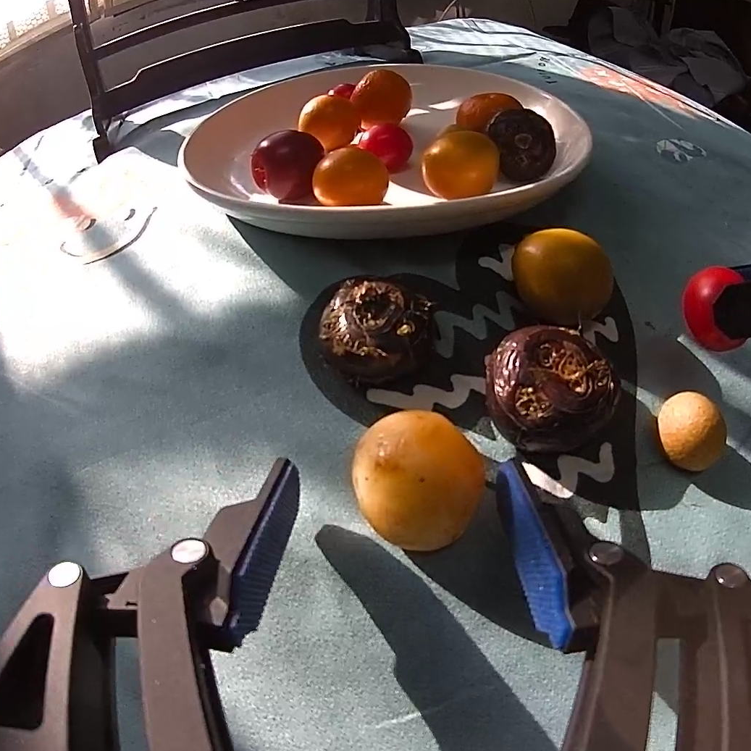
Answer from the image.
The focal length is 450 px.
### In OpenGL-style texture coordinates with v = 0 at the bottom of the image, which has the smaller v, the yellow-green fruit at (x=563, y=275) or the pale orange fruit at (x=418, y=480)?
the pale orange fruit

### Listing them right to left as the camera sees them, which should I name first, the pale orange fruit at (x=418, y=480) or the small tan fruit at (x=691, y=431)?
the small tan fruit

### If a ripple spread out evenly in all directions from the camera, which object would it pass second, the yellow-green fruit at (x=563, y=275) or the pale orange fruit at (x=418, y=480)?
the yellow-green fruit

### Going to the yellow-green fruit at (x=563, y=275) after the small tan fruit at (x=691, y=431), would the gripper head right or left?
left

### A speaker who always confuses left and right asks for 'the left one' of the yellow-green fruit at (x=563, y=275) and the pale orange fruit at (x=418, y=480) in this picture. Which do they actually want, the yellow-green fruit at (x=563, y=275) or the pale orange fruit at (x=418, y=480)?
the yellow-green fruit

